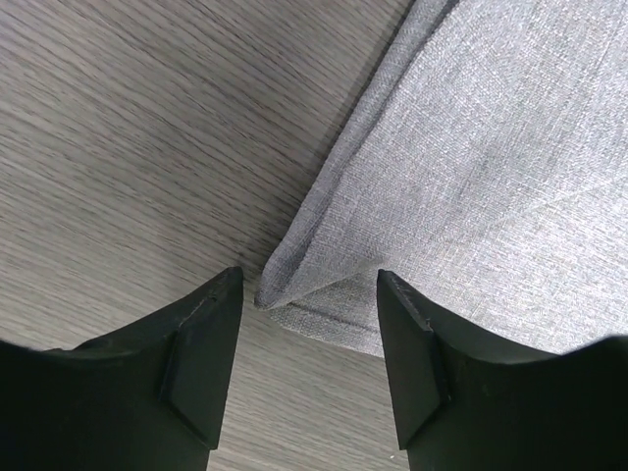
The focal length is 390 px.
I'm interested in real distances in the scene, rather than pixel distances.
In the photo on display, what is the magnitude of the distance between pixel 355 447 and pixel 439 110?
0.160 metres

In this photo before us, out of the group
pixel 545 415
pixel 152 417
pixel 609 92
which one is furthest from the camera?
pixel 609 92

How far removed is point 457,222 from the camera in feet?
0.528

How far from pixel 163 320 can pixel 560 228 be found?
0.169 meters

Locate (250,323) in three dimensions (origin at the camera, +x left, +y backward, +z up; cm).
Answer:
(2.7, -15.9, -3.7)

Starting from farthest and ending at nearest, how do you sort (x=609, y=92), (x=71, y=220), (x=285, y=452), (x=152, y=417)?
(x=285, y=452)
(x=609, y=92)
(x=71, y=220)
(x=152, y=417)

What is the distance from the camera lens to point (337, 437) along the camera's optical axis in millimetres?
184

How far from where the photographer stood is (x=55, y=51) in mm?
121

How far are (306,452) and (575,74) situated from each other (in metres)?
0.203

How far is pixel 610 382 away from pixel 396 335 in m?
0.077

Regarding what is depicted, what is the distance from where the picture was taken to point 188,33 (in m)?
0.127

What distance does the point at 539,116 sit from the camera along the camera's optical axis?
0.154 meters

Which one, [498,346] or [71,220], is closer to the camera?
[498,346]

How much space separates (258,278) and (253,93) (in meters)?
0.070

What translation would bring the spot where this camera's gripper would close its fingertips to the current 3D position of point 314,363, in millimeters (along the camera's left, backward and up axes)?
(-2, -21, -39)

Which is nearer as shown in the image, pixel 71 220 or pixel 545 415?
pixel 545 415

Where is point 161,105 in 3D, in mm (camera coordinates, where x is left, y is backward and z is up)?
(53, -131, 44)

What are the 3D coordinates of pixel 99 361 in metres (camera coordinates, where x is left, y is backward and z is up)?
(0.029, -0.052, -0.017)

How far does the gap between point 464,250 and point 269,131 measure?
9.6 centimetres

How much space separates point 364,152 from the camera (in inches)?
5.69

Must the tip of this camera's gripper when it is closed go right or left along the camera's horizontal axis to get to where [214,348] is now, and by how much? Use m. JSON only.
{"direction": "left", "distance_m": 0.025}

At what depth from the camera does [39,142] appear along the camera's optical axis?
0.127m

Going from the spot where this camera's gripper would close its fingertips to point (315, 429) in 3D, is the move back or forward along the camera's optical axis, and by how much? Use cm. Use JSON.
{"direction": "forward", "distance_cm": 3.1}

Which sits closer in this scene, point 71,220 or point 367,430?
point 71,220

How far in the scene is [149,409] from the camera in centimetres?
6.6

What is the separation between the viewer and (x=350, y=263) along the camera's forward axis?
15.6 cm

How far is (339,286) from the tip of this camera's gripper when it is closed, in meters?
0.017
